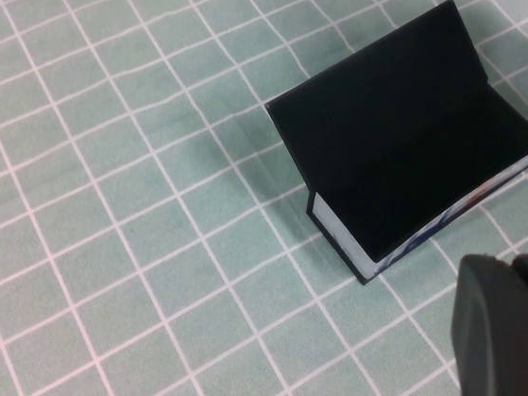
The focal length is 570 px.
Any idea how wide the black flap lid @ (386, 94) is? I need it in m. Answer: 0.073 m
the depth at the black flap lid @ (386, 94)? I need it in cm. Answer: 40.1 cm
